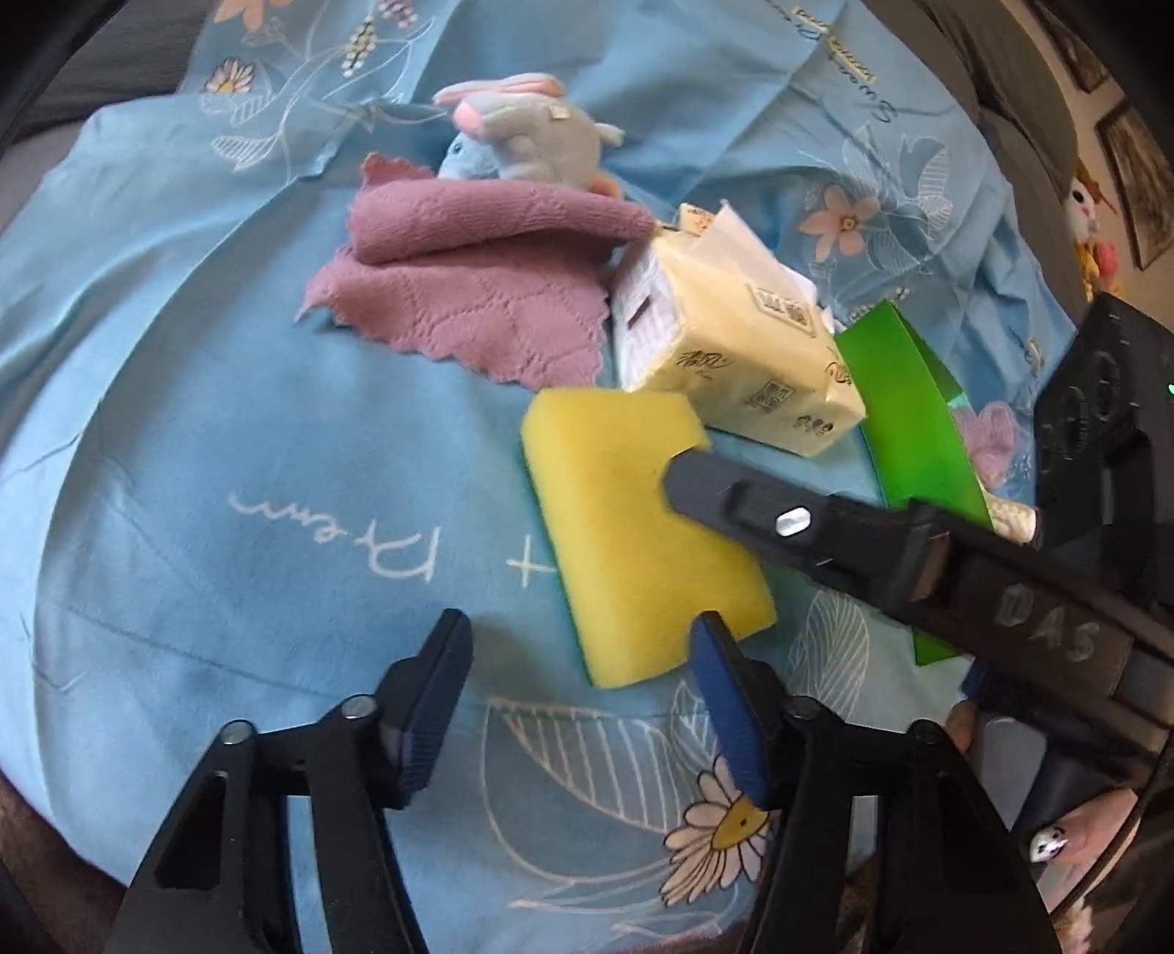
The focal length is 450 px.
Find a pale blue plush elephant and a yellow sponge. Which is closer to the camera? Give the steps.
Pale blue plush elephant: pixel (519, 130), depth ≈ 16.5 cm
Yellow sponge: pixel (637, 568), depth ≈ 12.5 cm
Comparison: 12.5 < 16.5
Closer to the camera: yellow sponge
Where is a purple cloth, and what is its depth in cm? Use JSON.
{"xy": [483, 276], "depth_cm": 17.1}
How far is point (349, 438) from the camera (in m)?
0.130
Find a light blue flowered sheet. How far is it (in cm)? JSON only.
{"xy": [246, 508], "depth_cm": 10.5}
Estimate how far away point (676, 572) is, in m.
0.128
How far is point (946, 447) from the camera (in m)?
0.221
